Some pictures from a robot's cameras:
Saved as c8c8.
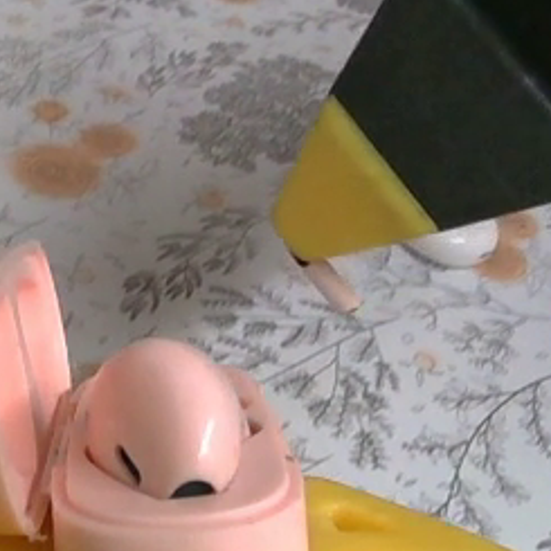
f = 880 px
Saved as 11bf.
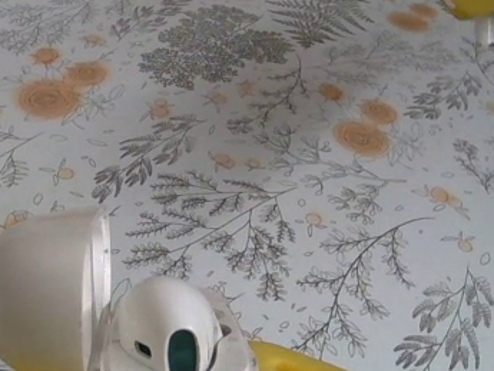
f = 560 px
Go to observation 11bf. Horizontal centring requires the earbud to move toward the right.
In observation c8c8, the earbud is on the left.
